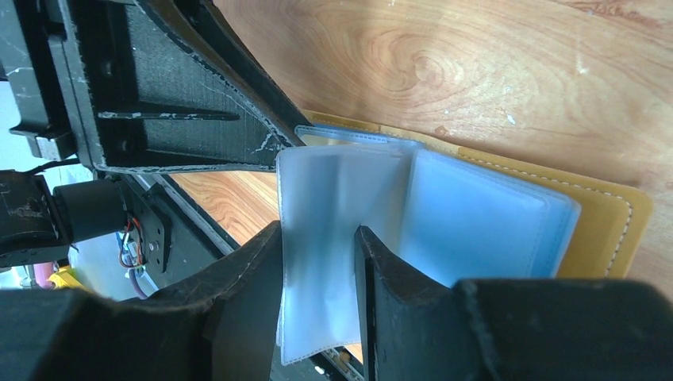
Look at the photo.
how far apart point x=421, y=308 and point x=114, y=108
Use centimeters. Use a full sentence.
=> The distance of point x=421, y=308 from point x=114, y=108 is about 13.3 cm.
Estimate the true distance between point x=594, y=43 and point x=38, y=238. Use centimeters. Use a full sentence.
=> Measured point to point, point x=594, y=43 and point x=38, y=238 are 41.3 cm apart.
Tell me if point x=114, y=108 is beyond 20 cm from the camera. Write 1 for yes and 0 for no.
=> 0
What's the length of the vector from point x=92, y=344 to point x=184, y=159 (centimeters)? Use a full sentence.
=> Point x=184, y=159 lies at a distance from point x=92, y=344 of about 11.6 cm.
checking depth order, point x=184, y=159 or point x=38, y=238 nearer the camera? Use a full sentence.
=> Depth-wise, of point x=184, y=159 and point x=38, y=238, the nearer is point x=184, y=159.
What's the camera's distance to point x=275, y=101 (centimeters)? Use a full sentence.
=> The camera sees point x=275, y=101 at a depth of 16.1 cm.
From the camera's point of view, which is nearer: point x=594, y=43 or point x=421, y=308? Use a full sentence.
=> Between point x=421, y=308 and point x=594, y=43, the nearer to the camera turns out to be point x=421, y=308.
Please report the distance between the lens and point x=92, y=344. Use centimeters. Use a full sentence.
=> The photo places point x=92, y=344 at a depth of 3.7 cm.
